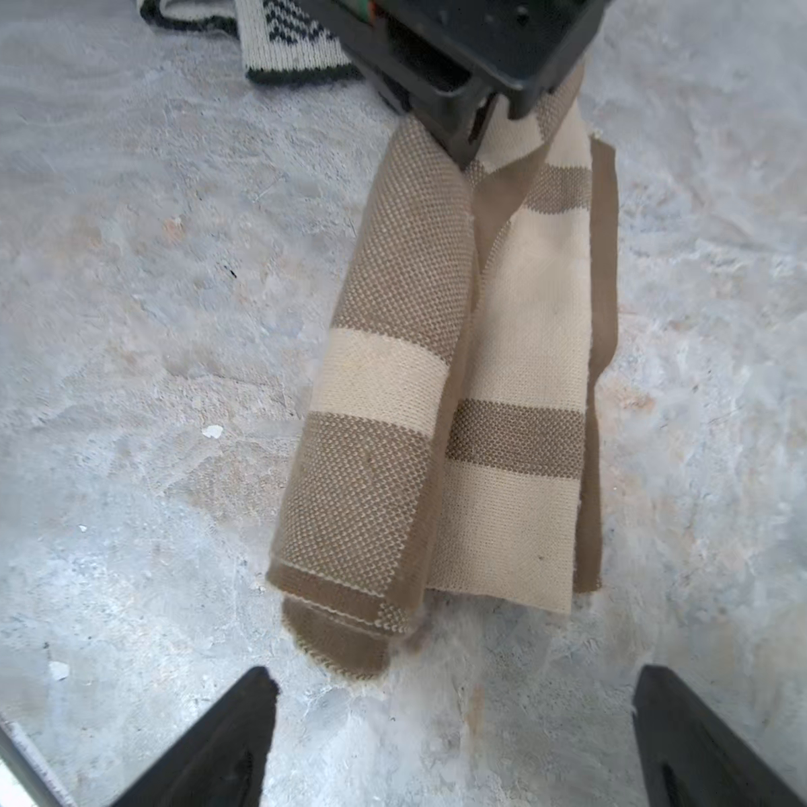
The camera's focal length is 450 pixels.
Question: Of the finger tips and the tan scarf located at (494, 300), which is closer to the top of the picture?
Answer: The tan scarf located at (494, 300)

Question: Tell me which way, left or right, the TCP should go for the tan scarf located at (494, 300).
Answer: right

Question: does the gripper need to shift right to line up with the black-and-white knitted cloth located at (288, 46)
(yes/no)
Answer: No

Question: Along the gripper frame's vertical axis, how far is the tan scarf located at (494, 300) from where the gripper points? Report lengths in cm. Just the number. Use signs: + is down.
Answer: -2.6

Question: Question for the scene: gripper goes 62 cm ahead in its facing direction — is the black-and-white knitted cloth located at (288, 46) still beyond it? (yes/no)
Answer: No

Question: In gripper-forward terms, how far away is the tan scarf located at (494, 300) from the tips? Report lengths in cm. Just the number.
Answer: 19.9

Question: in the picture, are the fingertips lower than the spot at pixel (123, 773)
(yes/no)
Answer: No

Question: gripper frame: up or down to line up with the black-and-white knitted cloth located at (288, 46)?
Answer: up

